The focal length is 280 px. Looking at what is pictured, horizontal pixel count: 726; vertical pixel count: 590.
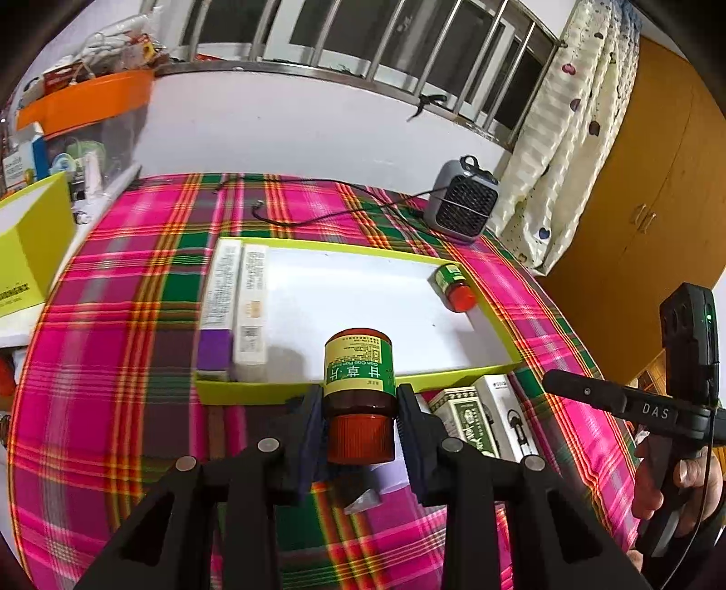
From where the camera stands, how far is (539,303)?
415mm

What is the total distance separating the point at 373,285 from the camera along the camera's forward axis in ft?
0.97

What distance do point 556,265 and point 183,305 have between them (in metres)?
1.28

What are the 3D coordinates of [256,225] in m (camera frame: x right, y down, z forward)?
(-0.128, -0.114, 0.315)

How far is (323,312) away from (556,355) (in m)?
0.33

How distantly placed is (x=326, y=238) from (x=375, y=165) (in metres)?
0.46

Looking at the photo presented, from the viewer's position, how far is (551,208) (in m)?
0.71

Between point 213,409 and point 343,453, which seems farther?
point 213,409

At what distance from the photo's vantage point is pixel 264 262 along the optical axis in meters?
0.22

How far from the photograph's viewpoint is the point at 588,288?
2.817 feet

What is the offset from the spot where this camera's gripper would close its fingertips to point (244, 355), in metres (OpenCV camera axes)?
(-0.071, -0.012, 0.031)

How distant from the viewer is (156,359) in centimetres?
17.0

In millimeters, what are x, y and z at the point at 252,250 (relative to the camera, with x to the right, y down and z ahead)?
(-95, -60, 228)

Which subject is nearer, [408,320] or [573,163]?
[408,320]

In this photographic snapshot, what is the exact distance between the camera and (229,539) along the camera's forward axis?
0.04 meters

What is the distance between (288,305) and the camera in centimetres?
24.1

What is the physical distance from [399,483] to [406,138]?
2.504 ft

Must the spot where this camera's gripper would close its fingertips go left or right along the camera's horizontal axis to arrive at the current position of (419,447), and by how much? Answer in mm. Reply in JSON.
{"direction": "right", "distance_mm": 19}

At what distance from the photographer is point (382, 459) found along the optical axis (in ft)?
0.33

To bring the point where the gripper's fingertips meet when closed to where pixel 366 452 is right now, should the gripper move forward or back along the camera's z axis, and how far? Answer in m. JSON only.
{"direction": "back", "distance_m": 0.033}

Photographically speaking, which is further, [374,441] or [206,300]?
[206,300]

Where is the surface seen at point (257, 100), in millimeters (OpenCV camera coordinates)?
(-222, -476, 439)

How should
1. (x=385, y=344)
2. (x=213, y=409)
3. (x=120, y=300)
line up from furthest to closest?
(x=120, y=300) → (x=213, y=409) → (x=385, y=344)

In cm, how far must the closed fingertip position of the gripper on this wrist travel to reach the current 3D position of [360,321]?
12.8

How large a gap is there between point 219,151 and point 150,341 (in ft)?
1.75

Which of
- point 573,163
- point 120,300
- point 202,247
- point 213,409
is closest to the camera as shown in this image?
point 213,409

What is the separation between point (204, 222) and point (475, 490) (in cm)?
36.9
